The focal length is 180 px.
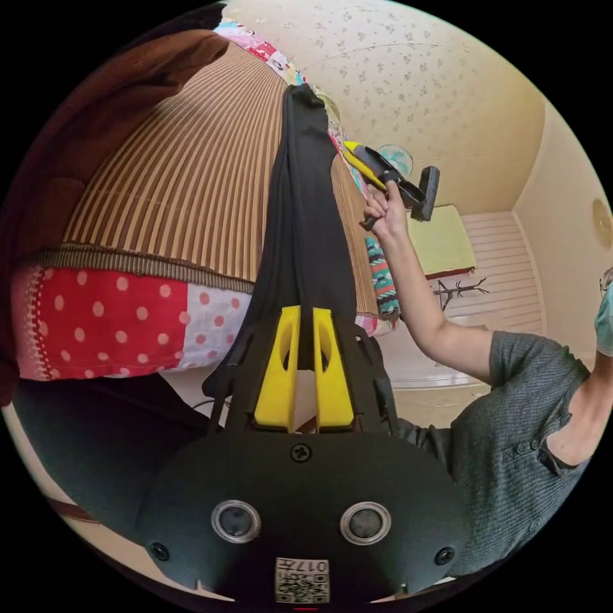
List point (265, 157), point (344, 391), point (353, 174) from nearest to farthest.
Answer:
point (344, 391), point (265, 157), point (353, 174)

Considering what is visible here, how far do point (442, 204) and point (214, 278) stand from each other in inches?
130.09

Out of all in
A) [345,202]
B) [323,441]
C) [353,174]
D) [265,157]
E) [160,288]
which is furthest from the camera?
[353,174]

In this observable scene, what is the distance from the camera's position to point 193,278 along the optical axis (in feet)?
0.40

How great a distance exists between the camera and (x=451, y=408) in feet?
3.64

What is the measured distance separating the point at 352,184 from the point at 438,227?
2.17 m

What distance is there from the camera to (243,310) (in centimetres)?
17.0

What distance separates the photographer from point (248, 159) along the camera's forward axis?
186mm

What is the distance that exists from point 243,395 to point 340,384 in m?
0.04

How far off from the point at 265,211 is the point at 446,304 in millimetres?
2990

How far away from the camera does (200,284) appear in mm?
128

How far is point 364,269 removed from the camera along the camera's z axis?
0.67m

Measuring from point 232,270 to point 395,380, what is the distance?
323.0cm

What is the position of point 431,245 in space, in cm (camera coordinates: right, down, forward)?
(180.6, -97.3, 213.3)

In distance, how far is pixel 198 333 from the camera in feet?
0.43

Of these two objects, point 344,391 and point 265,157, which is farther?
point 265,157

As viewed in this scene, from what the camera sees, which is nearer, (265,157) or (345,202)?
(265,157)

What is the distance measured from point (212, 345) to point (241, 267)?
0.257 ft

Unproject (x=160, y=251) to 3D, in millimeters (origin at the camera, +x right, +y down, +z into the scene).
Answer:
(-106, -44, 99)

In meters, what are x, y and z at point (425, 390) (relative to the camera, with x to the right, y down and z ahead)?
(1.325, 0.874, 1.650)

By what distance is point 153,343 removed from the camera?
102mm

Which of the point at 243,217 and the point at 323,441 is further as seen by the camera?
the point at 243,217

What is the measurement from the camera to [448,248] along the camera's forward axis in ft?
6.63
